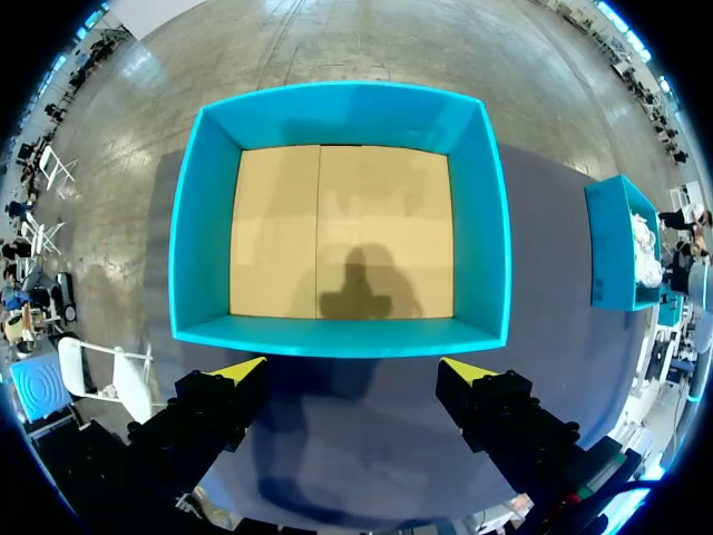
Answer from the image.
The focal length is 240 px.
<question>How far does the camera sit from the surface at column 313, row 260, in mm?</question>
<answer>343 mm</answer>
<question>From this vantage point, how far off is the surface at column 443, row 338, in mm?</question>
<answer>233 mm</answer>
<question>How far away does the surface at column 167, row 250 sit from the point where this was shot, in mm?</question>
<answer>351 mm</answer>
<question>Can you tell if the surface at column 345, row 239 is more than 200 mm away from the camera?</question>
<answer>Yes</answer>
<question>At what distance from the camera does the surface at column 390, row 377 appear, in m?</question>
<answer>0.345 m</answer>
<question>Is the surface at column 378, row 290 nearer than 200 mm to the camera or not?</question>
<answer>No</answer>
